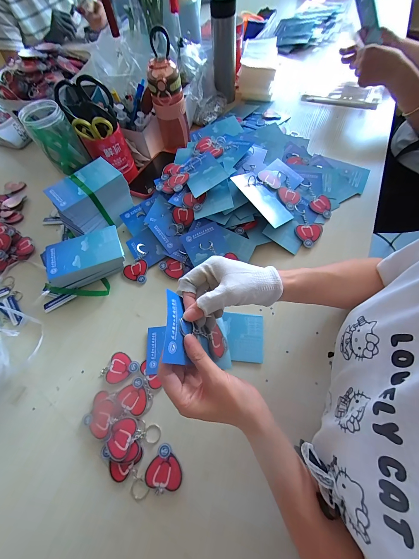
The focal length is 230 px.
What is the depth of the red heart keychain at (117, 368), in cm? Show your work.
Opposite edges: (129, 356), (108, 383)
Actual size ~ 5.7 cm
Apparent size = sqrt((129 - 108)**2 + (383 - 356)**2) = 34 px
Depth = focal length * actual size / apparent size = 230 * 5.7 / 34 = 38.6 cm
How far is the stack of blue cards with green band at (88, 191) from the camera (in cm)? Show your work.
Opposite edges: (62, 220), (126, 181)
Actual size ~ 16.0 cm
Apparent size = sqrt((126 - 62)**2 + (220 - 181)**2) = 75 px
Depth = focal length * actual size / apparent size = 230 * 16.0 / 75 = 49.1 cm
